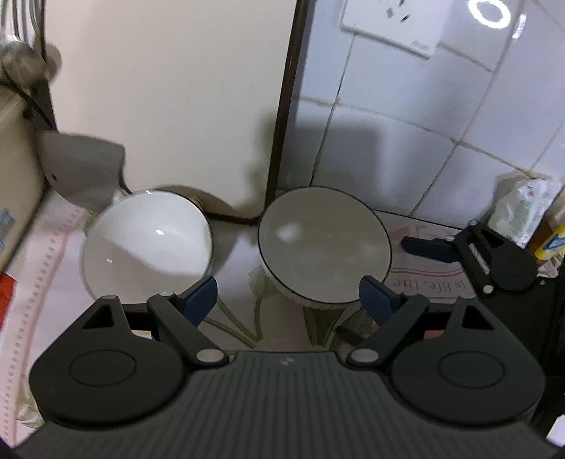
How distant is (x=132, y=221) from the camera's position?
0.215 m

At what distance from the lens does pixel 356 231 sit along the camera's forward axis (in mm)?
247

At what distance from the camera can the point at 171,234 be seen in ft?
0.769

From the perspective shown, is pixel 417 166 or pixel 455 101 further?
pixel 417 166

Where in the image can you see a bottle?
(552, 243)

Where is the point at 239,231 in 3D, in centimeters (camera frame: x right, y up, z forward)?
(-4.8, -1.4, 27.8)

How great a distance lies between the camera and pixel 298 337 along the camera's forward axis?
0.719 ft

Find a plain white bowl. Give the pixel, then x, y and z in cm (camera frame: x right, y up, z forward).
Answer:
(148, 235), at (-13.0, -1.6, 22.7)

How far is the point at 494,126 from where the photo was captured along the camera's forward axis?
215 millimetres

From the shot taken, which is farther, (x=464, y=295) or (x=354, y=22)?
(x=464, y=295)

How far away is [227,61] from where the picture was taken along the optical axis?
0.173 metres

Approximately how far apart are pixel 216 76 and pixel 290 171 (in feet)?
0.494

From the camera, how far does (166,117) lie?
20.8 cm

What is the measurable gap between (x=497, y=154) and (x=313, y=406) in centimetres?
34.7

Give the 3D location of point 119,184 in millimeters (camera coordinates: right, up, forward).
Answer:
(-184, 38, 250)

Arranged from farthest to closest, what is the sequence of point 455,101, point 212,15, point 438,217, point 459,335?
point 438,217
point 455,101
point 212,15
point 459,335

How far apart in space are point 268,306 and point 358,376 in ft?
0.619

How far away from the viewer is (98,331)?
6.0cm

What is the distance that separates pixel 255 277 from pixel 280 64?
0.190m

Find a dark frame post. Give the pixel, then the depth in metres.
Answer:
(285, 106), 0.198 metres
